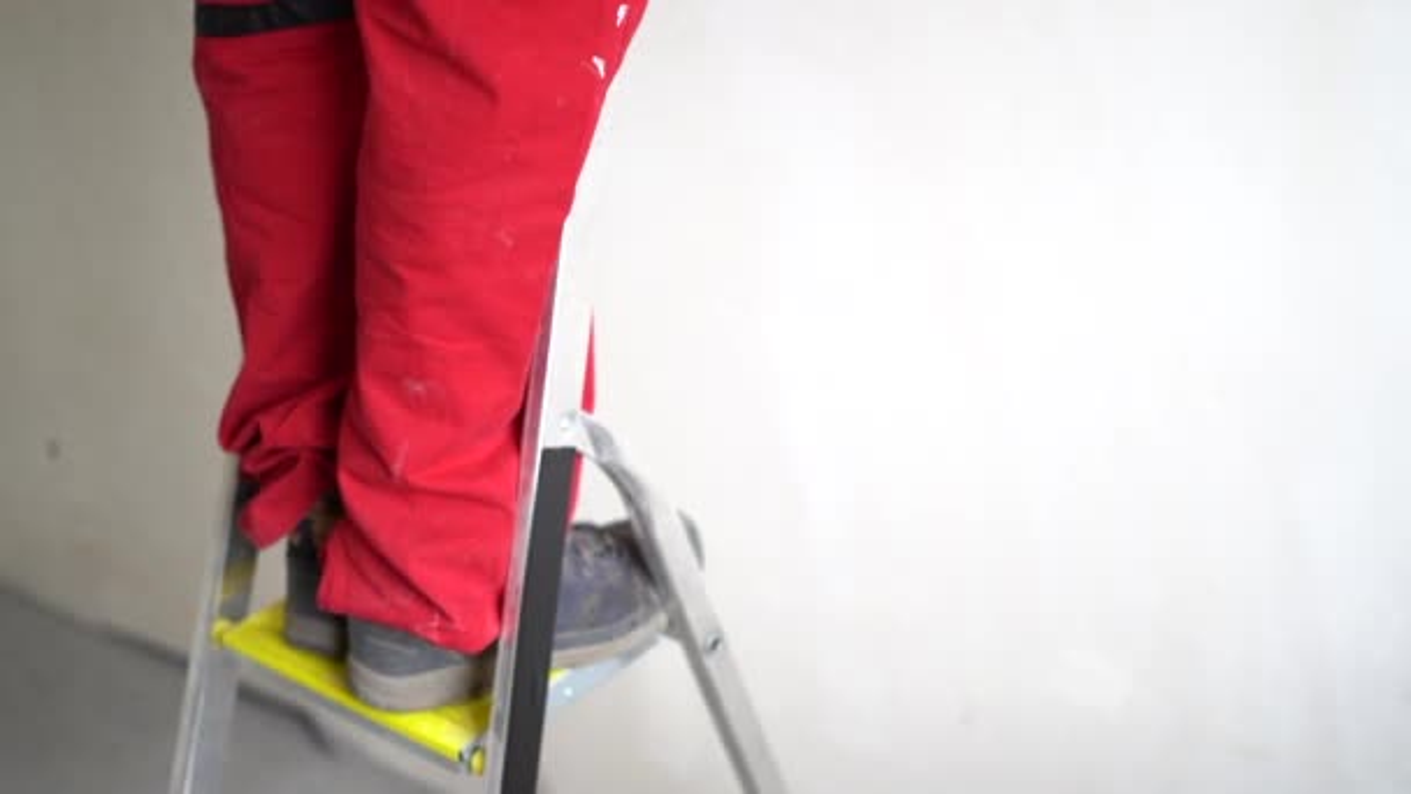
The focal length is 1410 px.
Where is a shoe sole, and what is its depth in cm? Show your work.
Location: (481, 674)
Endpoints: (358, 697), (662, 632)
Size in the image = √((662 − 358)² + (697 − 632)²) = 311 px
Real size ≈ 22.6 cm
Distance from the camera = focal length × real size ÷ size in the image = 1410 × 22.6 ÷ 311 = 102.5 cm
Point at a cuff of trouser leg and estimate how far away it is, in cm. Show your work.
Location: (395, 597)
Endpoints: (323, 562), (493, 644)
Size in the image = √((493 − 323)² + (644 − 562)²) = 189 px
Real size ≈ 13.1 cm
Distance from the camera = focal length × real size ÷ size in the image = 1410 × 13.1 ÷ 189 = 97.7 cm
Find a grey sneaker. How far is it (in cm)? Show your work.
Location: (579, 630)
Endpoints: (353, 690), (692, 528)
Size in the image = √((692 − 353)² + (690 − 528)²) = 376 px
Real size ≈ 29.7 cm
Distance from the camera = focal length × real size ÷ size in the image = 1410 × 29.7 ÷ 376 = 111.4 cm
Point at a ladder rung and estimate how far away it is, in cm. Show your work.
Location: (409, 727)
Endpoints: (219, 644), (604, 681)
Size in the image = √((604 − 219)² + (681 − 644)²) = 387 px
Real size ≈ 29.4 cm
Distance from the camera = focal length × real size ÷ size in the image = 1410 × 29.4 ÷ 387 = 107.1 cm
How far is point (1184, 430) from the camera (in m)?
1.293
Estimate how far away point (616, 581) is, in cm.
115.1
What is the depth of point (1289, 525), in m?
1.282
